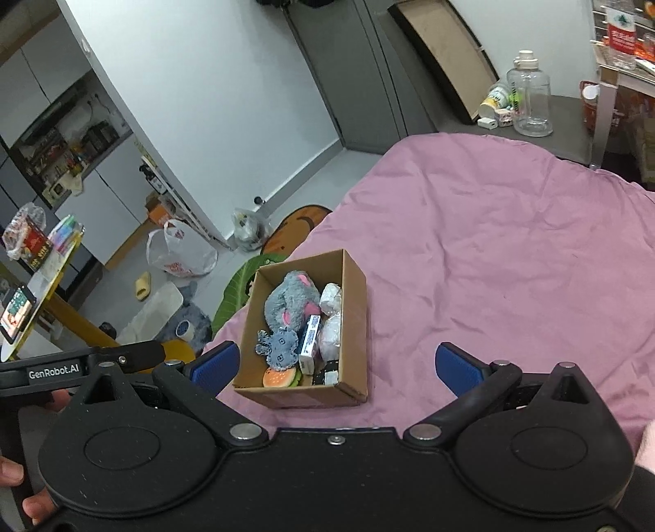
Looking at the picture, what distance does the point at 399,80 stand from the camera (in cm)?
114.6

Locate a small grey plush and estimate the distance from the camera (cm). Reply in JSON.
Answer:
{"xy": [280, 343], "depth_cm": 41.8}

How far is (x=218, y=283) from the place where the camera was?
54.31 inches

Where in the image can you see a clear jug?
(528, 100)

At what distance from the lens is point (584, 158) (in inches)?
19.77

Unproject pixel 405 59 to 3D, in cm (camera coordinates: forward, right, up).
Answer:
(65.6, 18.2, 55.7)

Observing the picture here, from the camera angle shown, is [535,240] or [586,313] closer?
[586,313]

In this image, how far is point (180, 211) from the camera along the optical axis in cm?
162.8

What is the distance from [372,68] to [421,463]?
4.901ft

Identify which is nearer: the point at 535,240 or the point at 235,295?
the point at 535,240

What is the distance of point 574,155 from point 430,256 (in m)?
0.48

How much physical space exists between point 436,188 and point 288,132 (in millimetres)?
1183

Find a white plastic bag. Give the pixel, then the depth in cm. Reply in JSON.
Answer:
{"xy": [181, 249], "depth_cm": 129.5}

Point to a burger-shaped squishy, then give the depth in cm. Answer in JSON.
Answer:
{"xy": [280, 377], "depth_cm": 40.2}

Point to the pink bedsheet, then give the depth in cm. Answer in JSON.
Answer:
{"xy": [491, 228], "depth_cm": 45.7}

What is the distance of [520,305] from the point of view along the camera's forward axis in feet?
1.18

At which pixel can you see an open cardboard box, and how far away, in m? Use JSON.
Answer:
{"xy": [355, 286], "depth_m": 0.419}

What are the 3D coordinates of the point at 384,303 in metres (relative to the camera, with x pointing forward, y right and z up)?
(0.457, 0.072, -0.051)

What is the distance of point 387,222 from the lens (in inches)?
22.07

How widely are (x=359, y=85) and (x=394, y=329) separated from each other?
133.6cm

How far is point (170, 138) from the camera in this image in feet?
3.56

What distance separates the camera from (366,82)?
4.182 ft

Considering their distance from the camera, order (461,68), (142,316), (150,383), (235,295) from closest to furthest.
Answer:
(150,383) < (461,68) < (235,295) < (142,316)
